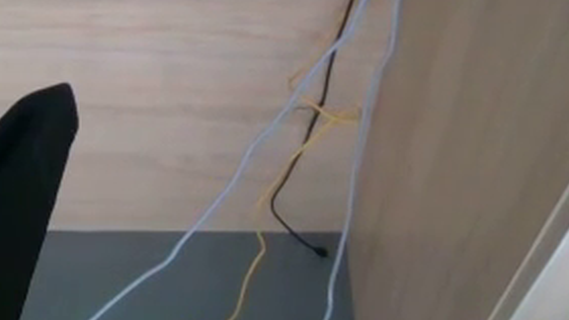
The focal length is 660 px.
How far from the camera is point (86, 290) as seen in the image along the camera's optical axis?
1120 millimetres

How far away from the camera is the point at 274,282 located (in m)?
1.137

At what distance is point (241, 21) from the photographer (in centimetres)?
86.2

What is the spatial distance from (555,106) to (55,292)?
90.5cm

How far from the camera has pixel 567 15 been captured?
17.08 inches

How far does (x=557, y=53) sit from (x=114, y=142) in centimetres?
73.4

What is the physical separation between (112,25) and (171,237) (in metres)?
0.444

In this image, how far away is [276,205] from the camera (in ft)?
3.764

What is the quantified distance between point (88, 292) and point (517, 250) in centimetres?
79.6

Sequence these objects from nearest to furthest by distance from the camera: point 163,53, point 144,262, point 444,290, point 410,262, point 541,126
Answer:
point 541,126 → point 444,290 → point 410,262 → point 163,53 → point 144,262

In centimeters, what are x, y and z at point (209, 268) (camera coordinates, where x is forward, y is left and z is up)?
(114.9, 12.7, -18.5)

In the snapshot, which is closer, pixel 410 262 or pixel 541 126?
pixel 541 126

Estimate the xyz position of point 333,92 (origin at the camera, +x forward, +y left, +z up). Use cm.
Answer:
(94.4, -6.8, 9.4)

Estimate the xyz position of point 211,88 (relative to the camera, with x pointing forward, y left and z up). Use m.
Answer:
(0.949, 0.103, 0.100)

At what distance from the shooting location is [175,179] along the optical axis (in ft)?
3.602

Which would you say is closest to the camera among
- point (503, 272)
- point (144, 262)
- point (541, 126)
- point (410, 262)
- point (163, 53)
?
point (541, 126)

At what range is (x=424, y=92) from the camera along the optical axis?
728mm

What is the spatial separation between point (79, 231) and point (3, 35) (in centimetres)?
42.9

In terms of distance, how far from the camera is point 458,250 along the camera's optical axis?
64.0 cm

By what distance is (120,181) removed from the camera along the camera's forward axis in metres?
1.100

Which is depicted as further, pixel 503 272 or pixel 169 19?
pixel 169 19

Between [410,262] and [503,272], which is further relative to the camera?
[410,262]

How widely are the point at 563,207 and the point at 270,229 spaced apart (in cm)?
78.2
